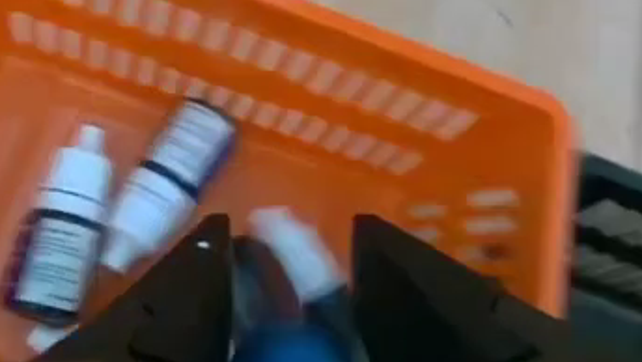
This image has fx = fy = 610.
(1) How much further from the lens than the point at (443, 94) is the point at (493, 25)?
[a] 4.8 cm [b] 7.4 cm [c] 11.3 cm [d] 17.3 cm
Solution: b
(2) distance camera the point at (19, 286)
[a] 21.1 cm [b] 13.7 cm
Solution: b
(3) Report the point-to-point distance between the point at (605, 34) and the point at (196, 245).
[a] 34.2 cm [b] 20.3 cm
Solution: b
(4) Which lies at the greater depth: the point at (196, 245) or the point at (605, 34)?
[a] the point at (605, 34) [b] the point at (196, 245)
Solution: a
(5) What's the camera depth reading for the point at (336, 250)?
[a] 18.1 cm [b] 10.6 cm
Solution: a
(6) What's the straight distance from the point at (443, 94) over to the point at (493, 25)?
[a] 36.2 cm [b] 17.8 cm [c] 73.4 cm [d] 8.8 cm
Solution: d
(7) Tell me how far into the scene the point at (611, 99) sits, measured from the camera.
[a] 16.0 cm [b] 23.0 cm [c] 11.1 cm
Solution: b
